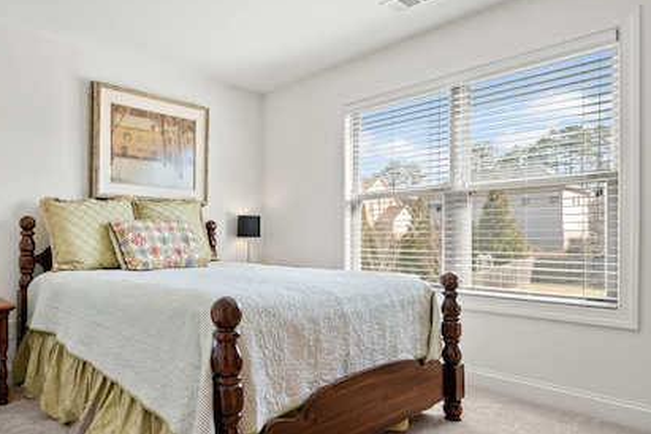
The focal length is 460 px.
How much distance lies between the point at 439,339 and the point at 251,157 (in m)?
2.72

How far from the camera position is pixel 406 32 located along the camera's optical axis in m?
3.47

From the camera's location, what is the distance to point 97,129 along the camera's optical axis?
329cm

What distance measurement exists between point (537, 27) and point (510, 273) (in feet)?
4.87

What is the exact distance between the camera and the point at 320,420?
1740 mm

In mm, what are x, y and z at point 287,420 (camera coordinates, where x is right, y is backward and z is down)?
(-140, -1610, 727)

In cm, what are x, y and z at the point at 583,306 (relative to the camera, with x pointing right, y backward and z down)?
(142, -279, 51)

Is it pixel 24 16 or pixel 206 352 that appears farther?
pixel 24 16

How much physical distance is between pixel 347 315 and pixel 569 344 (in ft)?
5.16

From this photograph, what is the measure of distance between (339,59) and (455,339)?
2.45 meters

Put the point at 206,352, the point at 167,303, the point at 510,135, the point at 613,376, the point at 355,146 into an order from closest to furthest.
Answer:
the point at 206,352 < the point at 167,303 < the point at 613,376 < the point at 510,135 < the point at 355,146

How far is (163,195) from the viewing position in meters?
3.71

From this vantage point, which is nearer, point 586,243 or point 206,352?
point 206,352

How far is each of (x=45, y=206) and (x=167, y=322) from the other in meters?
1.86

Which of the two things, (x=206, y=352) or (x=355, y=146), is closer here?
(x=206, y=352)

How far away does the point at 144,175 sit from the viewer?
358 centimetres

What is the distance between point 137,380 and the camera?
1708 mm

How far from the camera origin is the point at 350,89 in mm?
3953

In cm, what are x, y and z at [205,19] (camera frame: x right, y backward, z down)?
(-82, -309, -132)

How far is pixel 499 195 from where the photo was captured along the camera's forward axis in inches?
125

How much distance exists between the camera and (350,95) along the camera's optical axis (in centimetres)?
394

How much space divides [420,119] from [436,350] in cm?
181

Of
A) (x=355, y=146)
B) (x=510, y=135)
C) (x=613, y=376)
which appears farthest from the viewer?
(x=355, y=146)
